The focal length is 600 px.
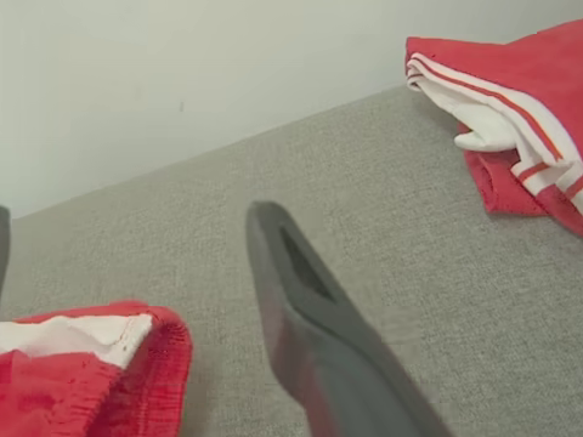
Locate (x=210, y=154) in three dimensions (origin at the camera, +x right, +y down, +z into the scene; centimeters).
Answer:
(-6.2, -5.0, 46.2)

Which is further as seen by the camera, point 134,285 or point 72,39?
point 72,39

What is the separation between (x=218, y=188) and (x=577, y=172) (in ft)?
0.693

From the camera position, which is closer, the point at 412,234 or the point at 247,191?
the point at 412,234

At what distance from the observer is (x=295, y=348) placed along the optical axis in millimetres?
86

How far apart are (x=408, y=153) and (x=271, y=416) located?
0.188m

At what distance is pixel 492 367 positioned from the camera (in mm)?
230

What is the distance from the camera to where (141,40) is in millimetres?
582

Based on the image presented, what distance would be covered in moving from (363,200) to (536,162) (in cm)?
8.2

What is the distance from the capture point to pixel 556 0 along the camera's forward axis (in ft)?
1.979

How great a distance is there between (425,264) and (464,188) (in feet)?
0.191

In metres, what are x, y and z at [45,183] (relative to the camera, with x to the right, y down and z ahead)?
(-0.280, -0.041, 0.647)

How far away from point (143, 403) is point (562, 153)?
0.648 ft

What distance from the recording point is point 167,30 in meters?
0.580

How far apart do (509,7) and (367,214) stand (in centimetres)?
37.5

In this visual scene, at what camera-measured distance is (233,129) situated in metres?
0.635

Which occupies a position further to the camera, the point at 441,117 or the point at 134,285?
the point at 441,117

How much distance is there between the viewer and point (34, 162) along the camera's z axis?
0.632m

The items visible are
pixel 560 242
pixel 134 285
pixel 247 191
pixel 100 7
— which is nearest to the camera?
pixel 560 242

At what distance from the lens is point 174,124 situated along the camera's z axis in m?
0.627

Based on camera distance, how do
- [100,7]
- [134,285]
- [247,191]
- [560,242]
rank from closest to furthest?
[560,242] → [134,285] → [247,191] → [100,7]

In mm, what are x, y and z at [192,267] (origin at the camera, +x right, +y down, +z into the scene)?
(-54, 27, 325)

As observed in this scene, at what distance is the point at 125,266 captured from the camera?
34.6cm
